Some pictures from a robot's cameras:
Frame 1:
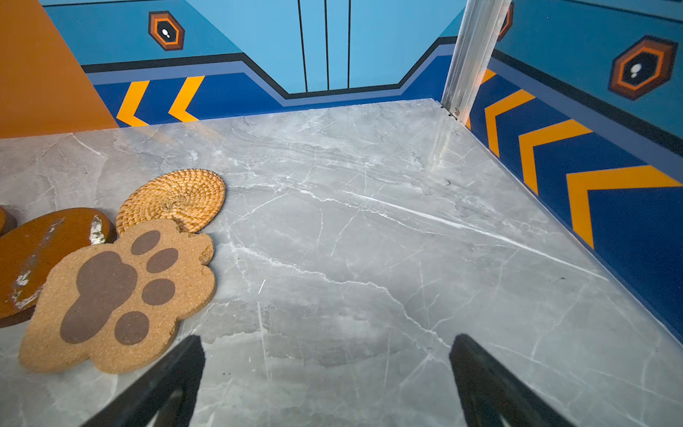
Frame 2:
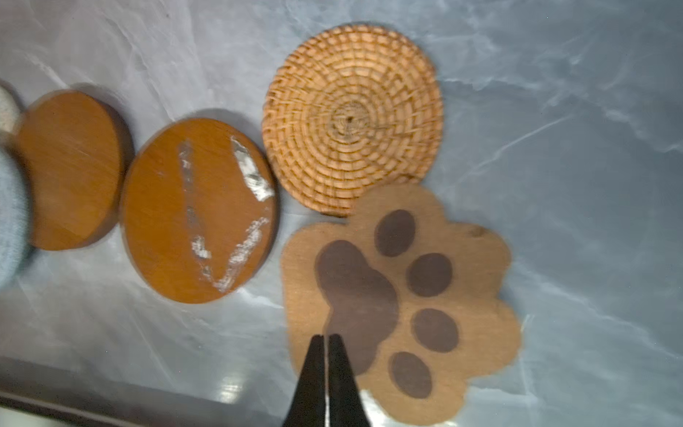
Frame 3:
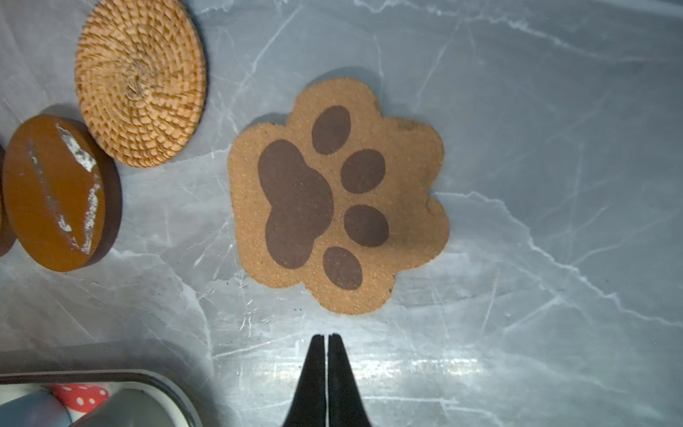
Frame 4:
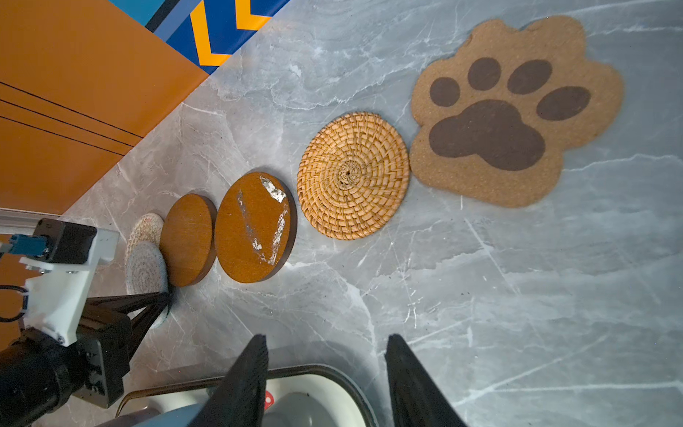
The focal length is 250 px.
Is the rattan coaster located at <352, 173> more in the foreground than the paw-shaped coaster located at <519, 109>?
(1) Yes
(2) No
2
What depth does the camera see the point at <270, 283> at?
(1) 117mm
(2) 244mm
2
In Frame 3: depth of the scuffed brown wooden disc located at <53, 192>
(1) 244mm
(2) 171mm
2
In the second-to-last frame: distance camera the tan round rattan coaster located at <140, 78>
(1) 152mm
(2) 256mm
1
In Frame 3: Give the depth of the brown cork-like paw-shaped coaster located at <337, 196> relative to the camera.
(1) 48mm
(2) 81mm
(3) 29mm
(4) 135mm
4
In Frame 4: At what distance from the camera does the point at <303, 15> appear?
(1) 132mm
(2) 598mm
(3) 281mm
3
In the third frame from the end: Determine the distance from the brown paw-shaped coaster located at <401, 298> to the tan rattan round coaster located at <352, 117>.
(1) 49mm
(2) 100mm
2
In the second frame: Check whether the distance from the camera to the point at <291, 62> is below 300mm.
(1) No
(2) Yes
2
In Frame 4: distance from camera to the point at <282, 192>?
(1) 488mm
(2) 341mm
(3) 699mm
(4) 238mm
4
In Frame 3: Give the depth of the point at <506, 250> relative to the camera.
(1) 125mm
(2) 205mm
1
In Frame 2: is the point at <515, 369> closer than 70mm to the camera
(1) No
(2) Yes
1
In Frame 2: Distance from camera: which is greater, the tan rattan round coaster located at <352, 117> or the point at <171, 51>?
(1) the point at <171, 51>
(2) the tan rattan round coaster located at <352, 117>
1
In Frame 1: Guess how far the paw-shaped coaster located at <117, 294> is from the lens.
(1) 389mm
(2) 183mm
2
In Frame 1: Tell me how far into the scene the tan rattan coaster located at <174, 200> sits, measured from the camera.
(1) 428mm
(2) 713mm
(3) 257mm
3
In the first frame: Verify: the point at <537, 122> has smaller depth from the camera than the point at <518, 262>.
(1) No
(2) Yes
1
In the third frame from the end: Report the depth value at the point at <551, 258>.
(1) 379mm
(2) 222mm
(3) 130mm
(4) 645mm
3
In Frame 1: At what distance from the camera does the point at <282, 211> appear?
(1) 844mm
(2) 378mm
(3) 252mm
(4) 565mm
3
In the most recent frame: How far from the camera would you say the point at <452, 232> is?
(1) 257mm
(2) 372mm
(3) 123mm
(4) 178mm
4
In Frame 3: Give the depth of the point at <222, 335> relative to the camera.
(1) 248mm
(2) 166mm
2
